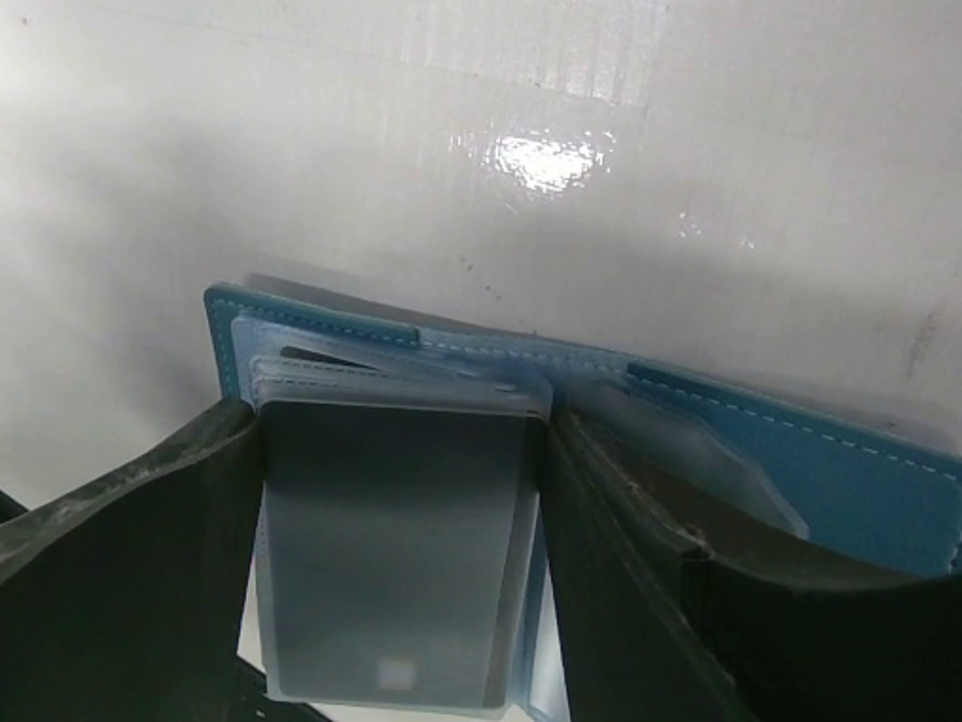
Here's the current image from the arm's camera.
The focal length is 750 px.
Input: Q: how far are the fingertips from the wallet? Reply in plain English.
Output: From the end effector fingertips to the wallet it is 2.8cm.
